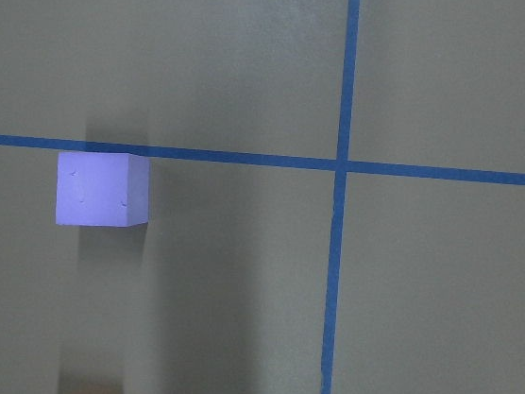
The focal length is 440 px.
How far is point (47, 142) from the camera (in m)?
0.430
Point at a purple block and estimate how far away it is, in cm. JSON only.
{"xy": [102, 187], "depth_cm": 35.8}
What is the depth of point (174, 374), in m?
0.401
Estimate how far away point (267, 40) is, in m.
0.409
